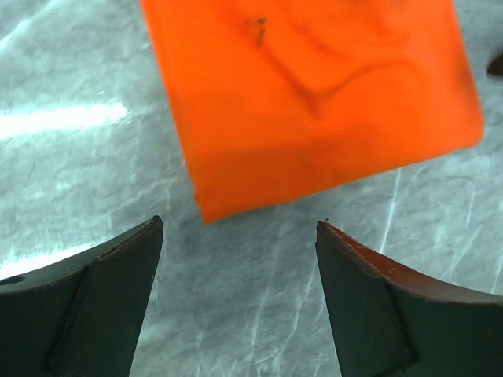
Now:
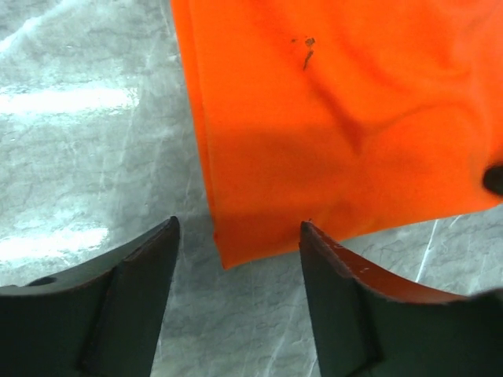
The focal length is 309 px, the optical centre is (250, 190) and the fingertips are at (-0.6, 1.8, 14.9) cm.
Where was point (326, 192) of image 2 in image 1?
[290, 152]
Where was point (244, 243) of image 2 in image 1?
[222, 201]
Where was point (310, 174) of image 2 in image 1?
[274, 137]
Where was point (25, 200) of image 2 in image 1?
[29, 176]
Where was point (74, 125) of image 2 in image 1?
[66, 108]
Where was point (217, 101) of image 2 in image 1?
[187, 78]
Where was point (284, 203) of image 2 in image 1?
[253, 164]
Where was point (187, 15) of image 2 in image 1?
[154, 8]
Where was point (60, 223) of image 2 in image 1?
[60, 194]
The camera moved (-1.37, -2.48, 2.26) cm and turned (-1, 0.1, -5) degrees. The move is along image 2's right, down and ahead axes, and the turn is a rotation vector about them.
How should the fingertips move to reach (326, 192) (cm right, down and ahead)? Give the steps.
In image 1: (290, 152)
Lens distortion: small
Without the rotation = (290, 152) rotated by (1, -0.1, 5) degrees = (293, 150)
Shift in y = 150 − 192 = -42 px
Pixels from centre = 150 − 190 = -40 px
Depth = (focal length × move down − pixels from centre × move ahead) ÷ shift = (309 × (-2.48) − (-40) × 2.26) ÷ (-42) = (-766.32 − (-90.4)) ÷ (-42) = -675.92 ÷ (-42) = 16.1 cm
Right of the camera = (x − centre x) × depth ÷ focal length = (326 − 250) × 16.1 ÷ 309 = 4.0 cm
Down from the camera = (y − centre y) × depth ÷ focal length = (192 − 190) × 16.1 ÷ 309 = 0.1 cm
Offset = (right, down, depth) − fingertips = (4.0, 0.1, 16.1) − (-0.6, 1.8, 14.9) = (4.6, -1.7, 1.2) cm
Between the fingers? no
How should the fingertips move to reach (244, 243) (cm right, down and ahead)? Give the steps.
In image 1: (222, 201)
Lens distortion: small
Without the rotation = (222, 201) rotated by (1, -0.1, 5) degrees = (221, 193)
Shift in y = 193 − 243 = -50 px
Pixels from centre = 193 − 190 = 3 px
Depth = (focal length × move down − pixels from centre × move ahead) ÷ shift = (309 × (-2.48) − 3 × 2.26) ÷ (-50) = (-766.32 − 6.78) ÷ (-50) = -773.1 ÷ (-50) = 15.5 cm
Right of the camera = (x − centre x) × depth ÷ focal length = (244 − 250) × 15.5 ÷ 309 = -0.3 cm
Down from the camera = (y − centre y) × depth ÷ focal length = (243 − 190) × 15.5 ÷ 309 = 2.7 cm
Offset = (right, down, depth) − fingertips = (-0.3, 2.7, 15.5) − (-0.6, 1.8, 14.9) = (0.3, 0.9, 0.6) cm
Between the fingers? yes
